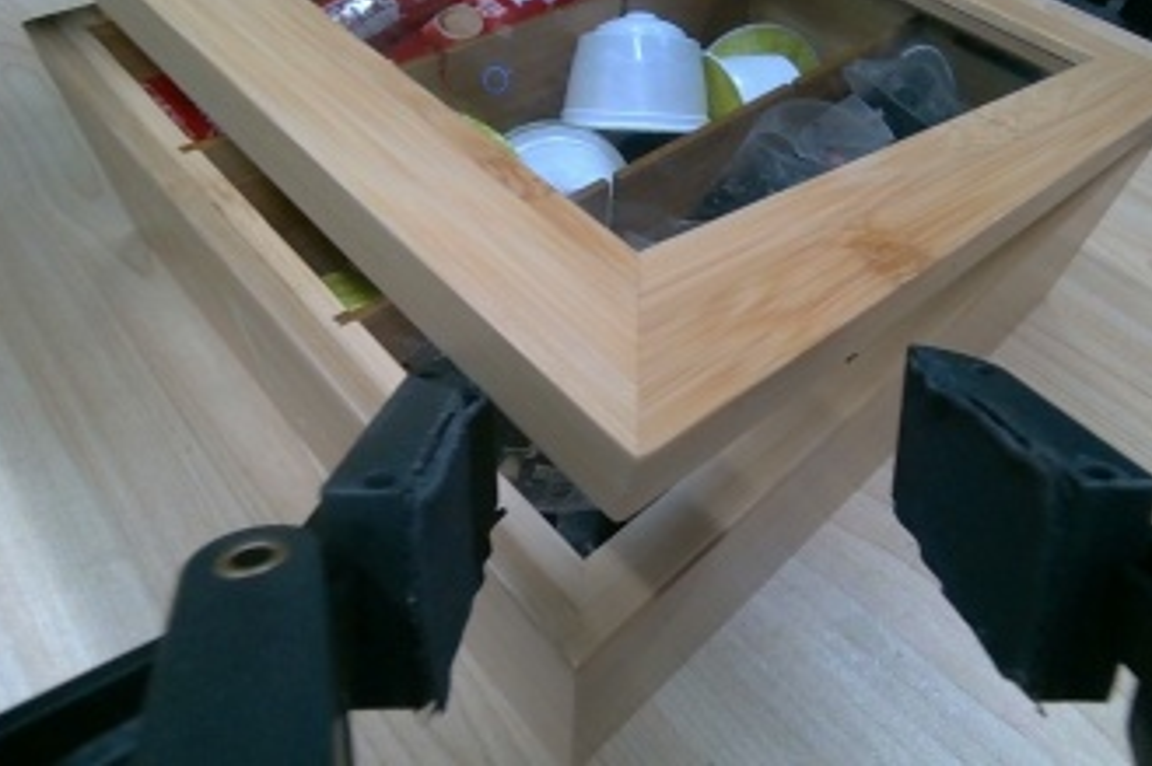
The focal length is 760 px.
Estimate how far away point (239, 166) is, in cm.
17.8
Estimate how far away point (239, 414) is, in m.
0.22
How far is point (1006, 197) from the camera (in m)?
0.14
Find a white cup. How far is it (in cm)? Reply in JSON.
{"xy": [635, 85], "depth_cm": 22.1}
